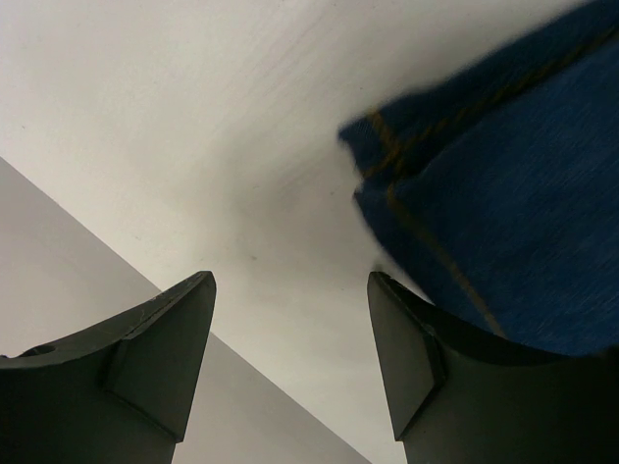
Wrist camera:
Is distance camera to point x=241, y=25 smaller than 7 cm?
No
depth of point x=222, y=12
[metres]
0.102 m
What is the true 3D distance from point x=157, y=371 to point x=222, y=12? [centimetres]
9.5 cm
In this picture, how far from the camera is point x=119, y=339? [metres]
0.080 m
